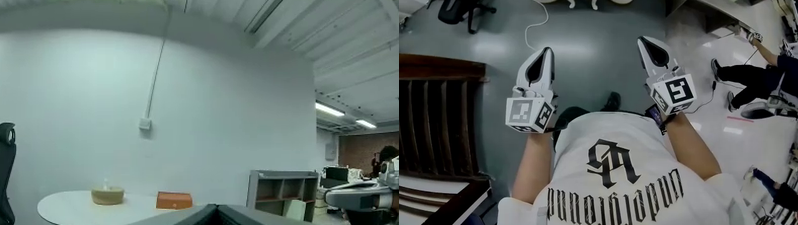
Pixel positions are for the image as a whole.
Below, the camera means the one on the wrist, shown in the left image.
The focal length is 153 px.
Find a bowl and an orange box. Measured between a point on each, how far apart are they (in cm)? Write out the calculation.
Bowl: pixel (107, 196), depth ≈ 83.2 cm
Orange box: pixel (174, 201), depth ≈ 98.5 cm
Offset in the image plane ≈ 41.7 cm
Depth offset = 98.5 - 83.2 = 15.3 cm
Distance = √(offset in the image plane² + depth offset²) = √(41.7² + 15.3²) = 44.4 cm
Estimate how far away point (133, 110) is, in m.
1.19
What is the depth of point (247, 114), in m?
1.49
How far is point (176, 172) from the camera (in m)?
1.25
